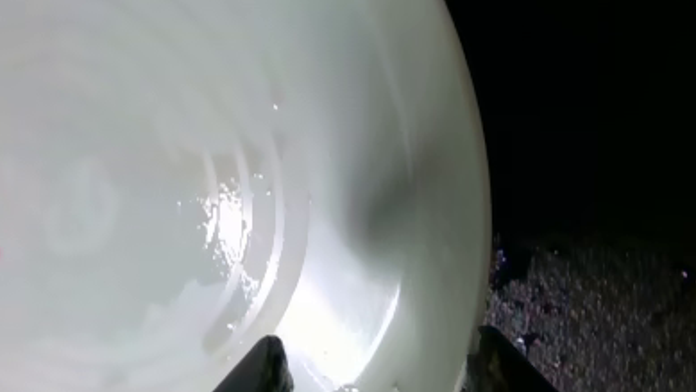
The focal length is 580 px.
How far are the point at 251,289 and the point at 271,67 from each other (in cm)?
4.6

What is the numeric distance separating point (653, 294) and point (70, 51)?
4.92 inches

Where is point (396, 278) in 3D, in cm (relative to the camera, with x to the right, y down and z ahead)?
(0.9, 1.6, 11.3)

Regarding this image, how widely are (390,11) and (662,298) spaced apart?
7.4 cm

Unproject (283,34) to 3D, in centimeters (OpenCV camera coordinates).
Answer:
(-1.2, -3.0, 10.7)

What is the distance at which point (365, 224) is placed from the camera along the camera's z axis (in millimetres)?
113

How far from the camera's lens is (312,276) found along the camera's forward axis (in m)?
0.12

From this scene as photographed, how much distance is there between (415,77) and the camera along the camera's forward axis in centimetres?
10.2

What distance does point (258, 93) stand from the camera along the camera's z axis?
0.11 metres

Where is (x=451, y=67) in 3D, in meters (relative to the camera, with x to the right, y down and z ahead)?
(0.018, -0.022, 0.099)

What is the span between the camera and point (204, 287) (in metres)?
0.12

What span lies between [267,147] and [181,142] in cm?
1.8

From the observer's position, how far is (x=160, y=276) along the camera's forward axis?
127 mm

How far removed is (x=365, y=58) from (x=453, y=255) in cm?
3.9

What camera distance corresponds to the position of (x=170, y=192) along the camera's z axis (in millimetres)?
121

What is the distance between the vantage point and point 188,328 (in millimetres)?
129

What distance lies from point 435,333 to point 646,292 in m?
0.04

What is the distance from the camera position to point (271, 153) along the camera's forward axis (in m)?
0.12
